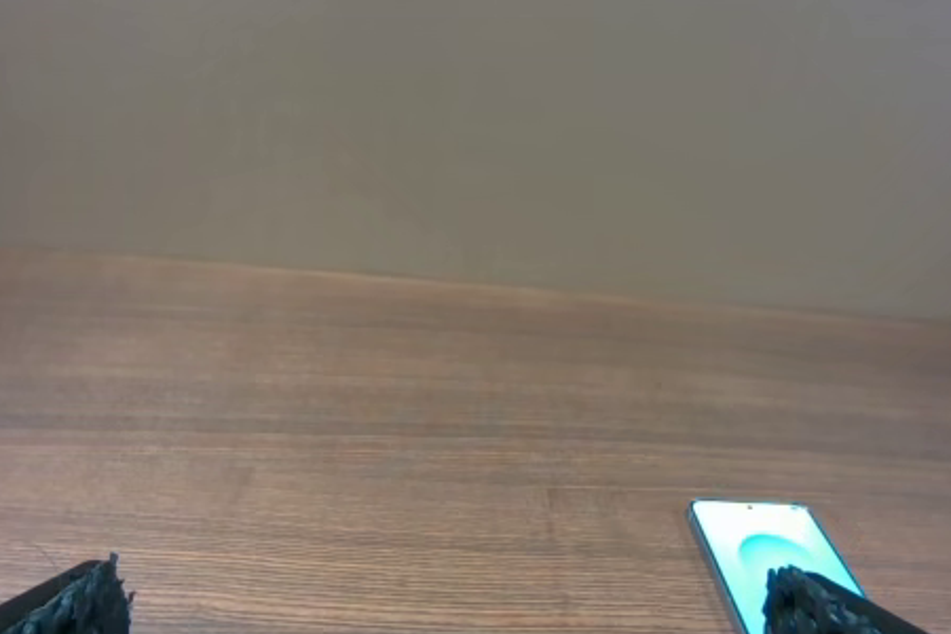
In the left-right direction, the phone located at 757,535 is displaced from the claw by 15.8 cm to the right.
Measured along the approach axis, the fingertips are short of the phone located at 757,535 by 21.3 cm.
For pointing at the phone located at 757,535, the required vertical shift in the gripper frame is down.
